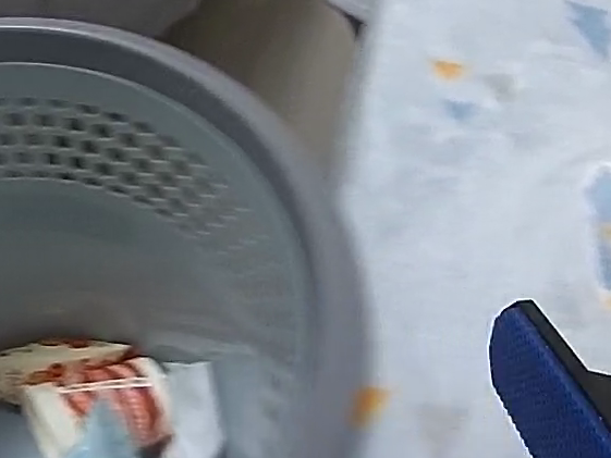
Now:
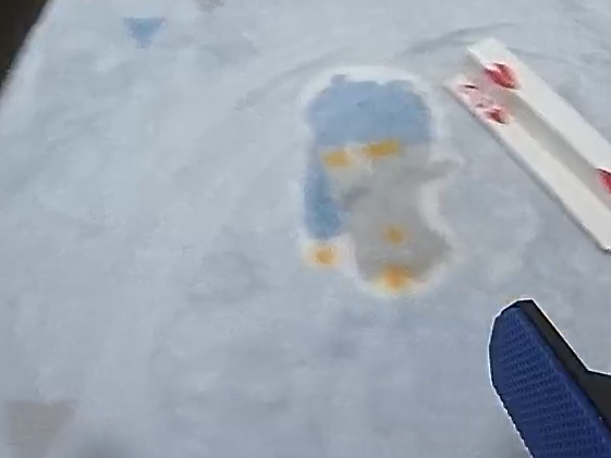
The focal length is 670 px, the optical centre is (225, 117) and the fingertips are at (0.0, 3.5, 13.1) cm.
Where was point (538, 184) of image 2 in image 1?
out of view
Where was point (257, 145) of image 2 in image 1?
[559, 216]
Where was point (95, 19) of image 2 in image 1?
[420, 96]
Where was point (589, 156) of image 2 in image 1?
out of view
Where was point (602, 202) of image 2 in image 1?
out of view
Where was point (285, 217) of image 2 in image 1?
[586, 272]
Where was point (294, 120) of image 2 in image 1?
[580, 199]
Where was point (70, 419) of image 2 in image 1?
[467, 419]
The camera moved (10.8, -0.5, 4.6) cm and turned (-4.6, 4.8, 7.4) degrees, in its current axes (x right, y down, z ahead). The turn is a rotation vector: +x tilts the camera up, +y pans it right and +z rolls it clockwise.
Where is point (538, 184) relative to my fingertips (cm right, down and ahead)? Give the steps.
Match in image 1: out of view, so can't triangulate
Depth ≈ 20.3 cm
Right of the camera ≈ 10.3 cm
Down from the camera ≈ 2.2 cm
From the fingertips = (right, down, depth) − fingertips = (10.3, 2.2, 20.3) − (0.0, 3.5, 13.1) = (10.3, -1.3, 7.2) cm
Would the fingertips close on that exact spot? no
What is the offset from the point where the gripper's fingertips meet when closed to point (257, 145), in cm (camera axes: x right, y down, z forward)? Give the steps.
Match in image 1: (559, 216)
Lens distortion: too large to triangulate
Depth ≈ 21.1 cm
Right of the camera = (x − centre x) × depth / focal length = (257 − 225) × 21.1 / 670 = 1.0 cm
Down from the camera = (y − centre y) × depth / focal length = (145 − 117) × 21.1 / 670 = 0.9 cm
From the fingertips = (right, down, depth) − fingertips = (1.0, 0.9, 21.1) − (0.0, 3.5, 13.1) = (1.0, -2.6, 8.0) cm
Would the fingertips close on that exact spot? no
